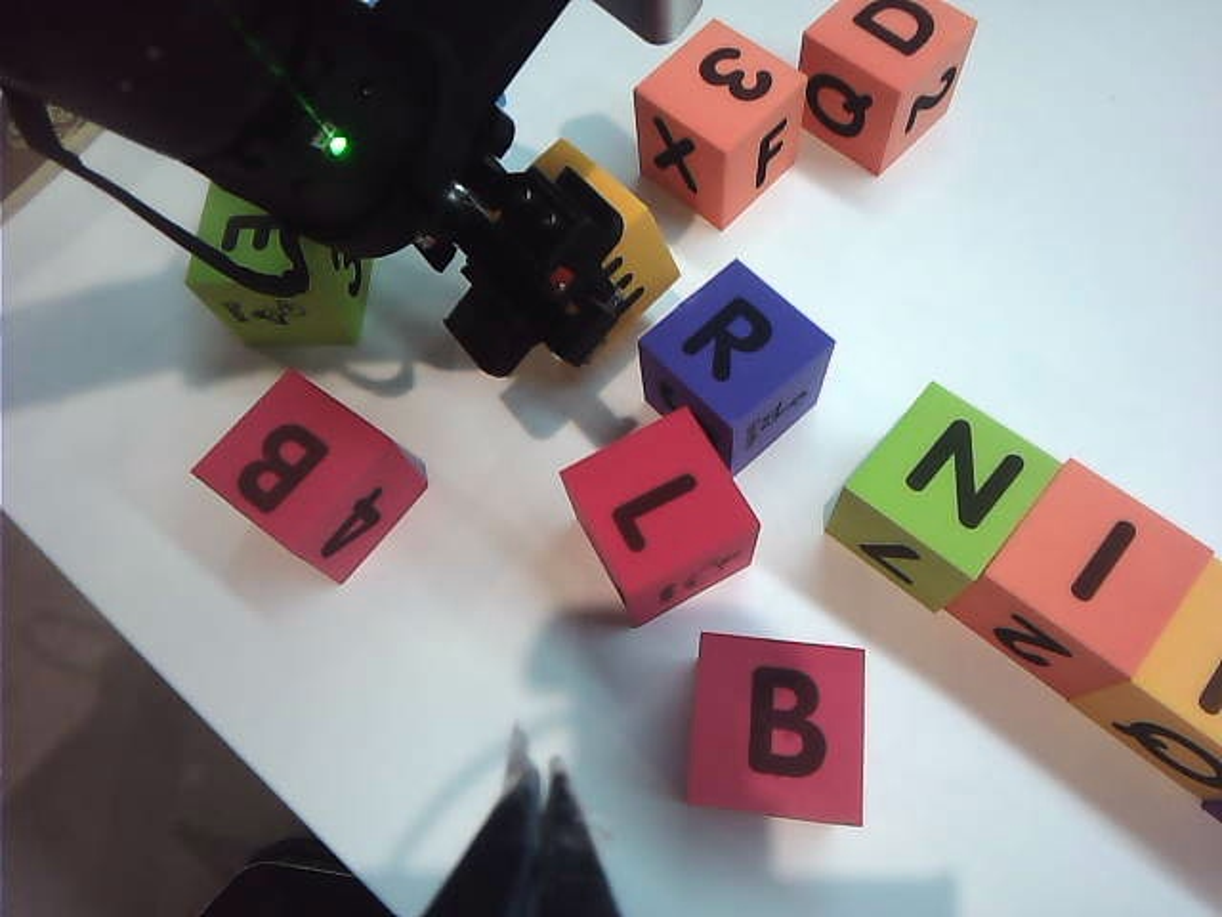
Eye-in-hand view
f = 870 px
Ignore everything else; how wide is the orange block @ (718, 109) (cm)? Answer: 7.2 cm
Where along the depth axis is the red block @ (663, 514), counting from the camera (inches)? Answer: 11.4 in
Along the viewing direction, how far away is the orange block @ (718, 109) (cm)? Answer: 34.9 cm
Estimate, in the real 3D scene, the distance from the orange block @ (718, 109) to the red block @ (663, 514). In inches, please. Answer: 6.7 in
